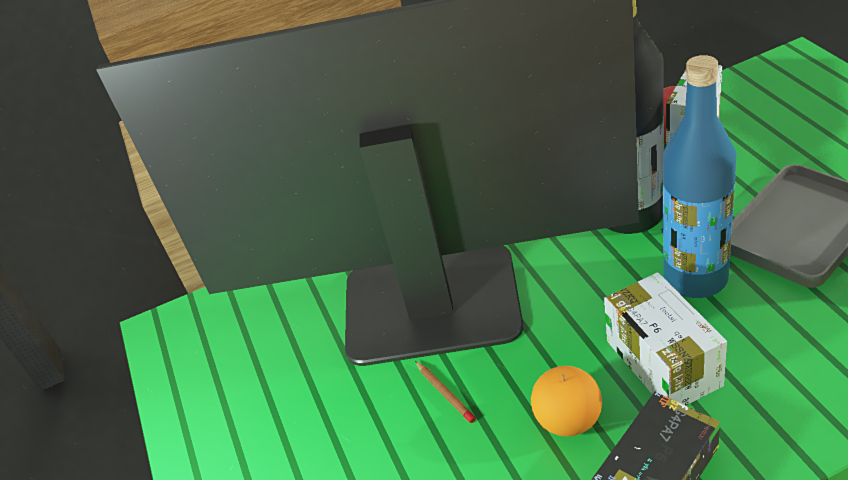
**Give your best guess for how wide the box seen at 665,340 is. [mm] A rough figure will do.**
roughly 95 millimetres

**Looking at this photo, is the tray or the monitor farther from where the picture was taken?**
That would be the tray.

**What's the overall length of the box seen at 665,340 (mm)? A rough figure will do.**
It's 145 millimetres long.

